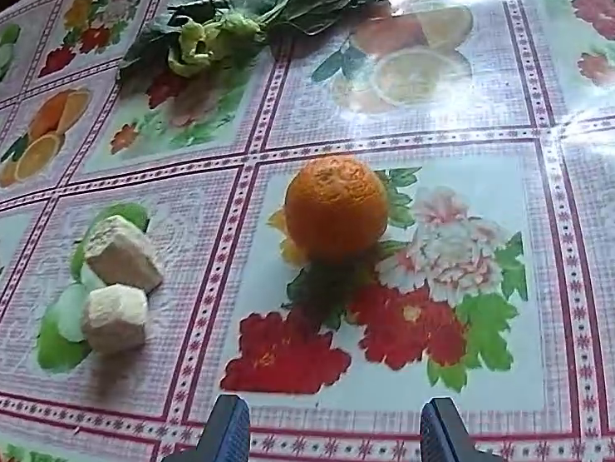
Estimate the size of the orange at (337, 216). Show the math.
Physical size ~ 3.4 cm
Opposite edges: (329, 155), (343, 259)
Size in the image = sqrt((343 - 329)**2 + (259 - 155)**2) = 105 px
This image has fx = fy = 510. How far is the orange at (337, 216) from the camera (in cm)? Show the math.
Distance = focal length * physical size / size in the image = 510 * 3.4 / 105 = 16.5 cm
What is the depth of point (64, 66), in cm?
34.6
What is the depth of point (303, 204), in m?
0.161
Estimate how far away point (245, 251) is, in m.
0.190
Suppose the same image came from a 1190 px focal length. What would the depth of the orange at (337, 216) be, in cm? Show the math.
Distance = focal length * physical size / size in the image = 1190 * 3.4 / 105 = 38.5 cm
